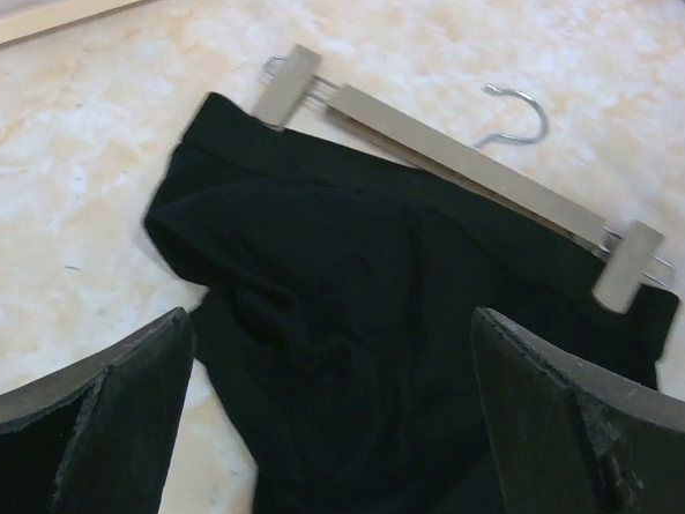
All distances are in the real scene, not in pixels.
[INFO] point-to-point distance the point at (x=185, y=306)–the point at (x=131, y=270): 3.6 cm.
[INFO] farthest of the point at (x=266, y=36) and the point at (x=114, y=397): The point at (x=266, y=36).
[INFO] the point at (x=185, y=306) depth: 26.4 cm.
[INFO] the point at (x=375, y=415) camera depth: 25.3 cm.
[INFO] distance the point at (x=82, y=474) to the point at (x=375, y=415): 18.6 cm.
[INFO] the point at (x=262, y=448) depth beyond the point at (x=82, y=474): 15.5 cm.
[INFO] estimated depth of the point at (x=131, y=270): 26.7 cm.
